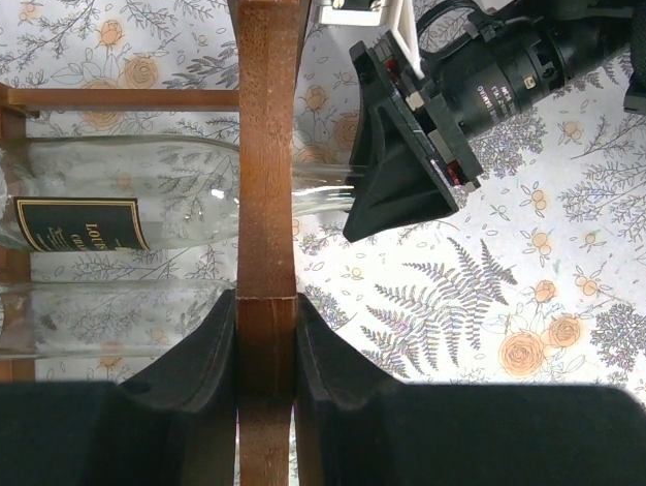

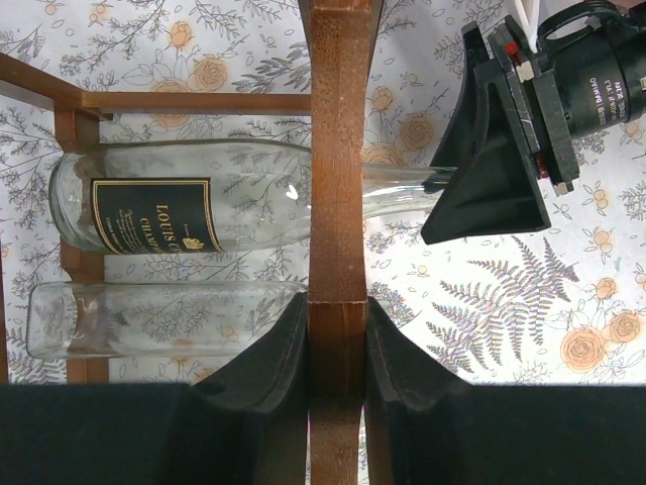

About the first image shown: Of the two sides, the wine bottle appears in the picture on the left.
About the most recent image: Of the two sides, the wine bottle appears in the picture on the left.
